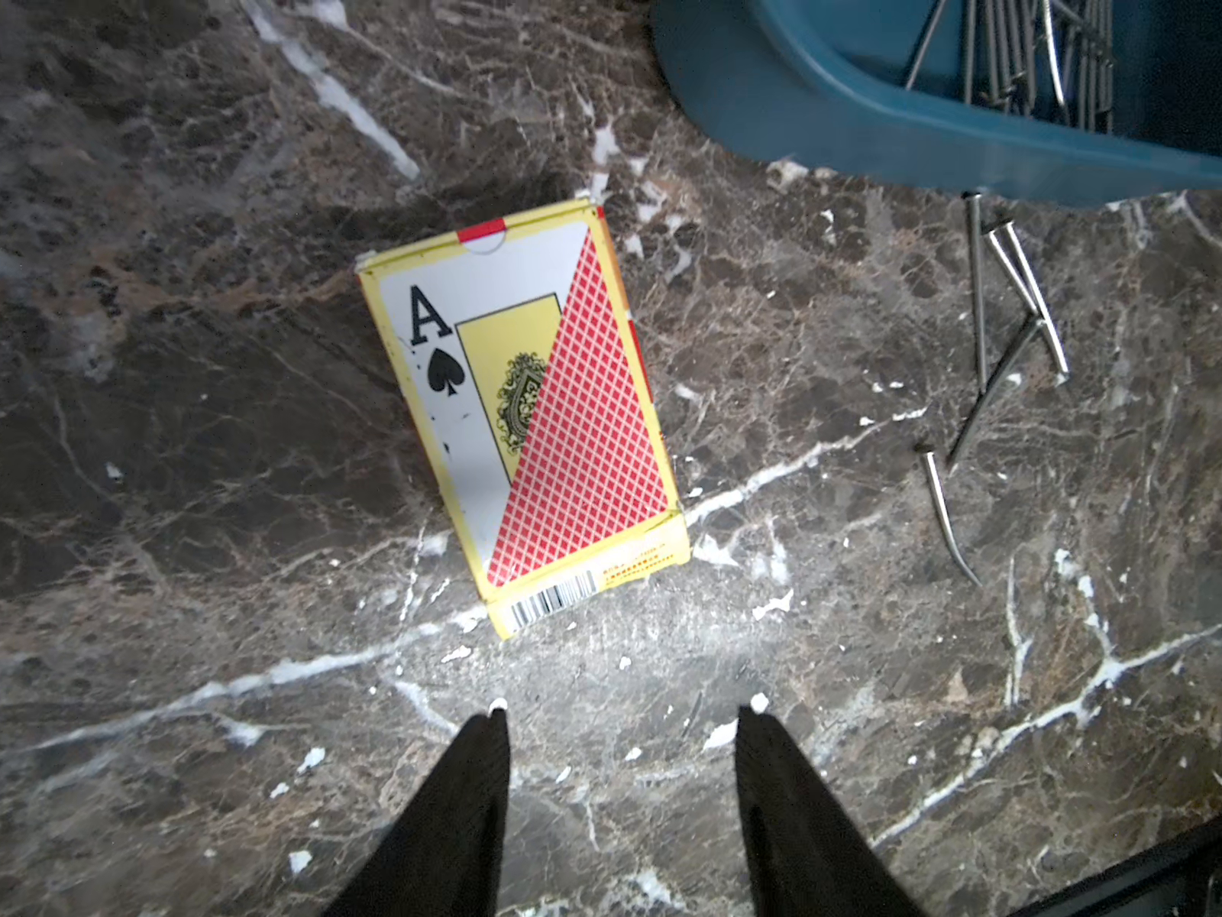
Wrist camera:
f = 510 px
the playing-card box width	6.4 centimetres
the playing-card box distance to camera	13.8 centimetres
